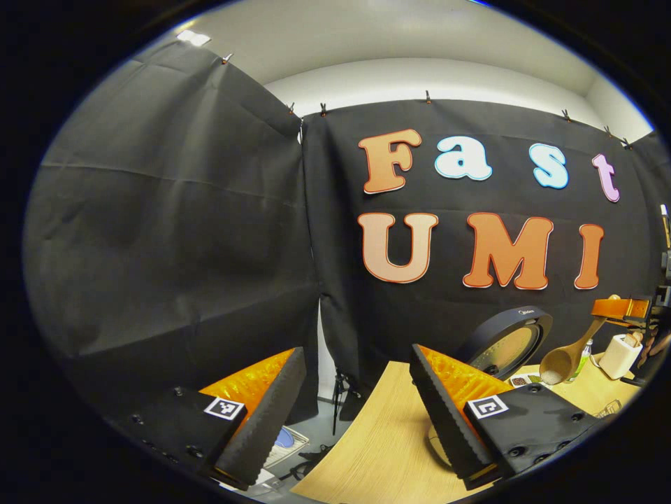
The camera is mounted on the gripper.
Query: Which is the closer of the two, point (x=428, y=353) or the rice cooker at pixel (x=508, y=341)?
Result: The nearer one is point (x=428, y=353).
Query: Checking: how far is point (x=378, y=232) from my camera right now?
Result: The depth is 94.1 cm.
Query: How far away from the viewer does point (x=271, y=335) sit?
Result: Maybe 70.0 cm.
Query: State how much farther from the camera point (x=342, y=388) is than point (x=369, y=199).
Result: Point (x=342, y=388) is 20.6 cm farther back.
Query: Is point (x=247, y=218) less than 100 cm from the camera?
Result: Yes.
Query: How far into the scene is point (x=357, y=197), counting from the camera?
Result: 98.0 cm.
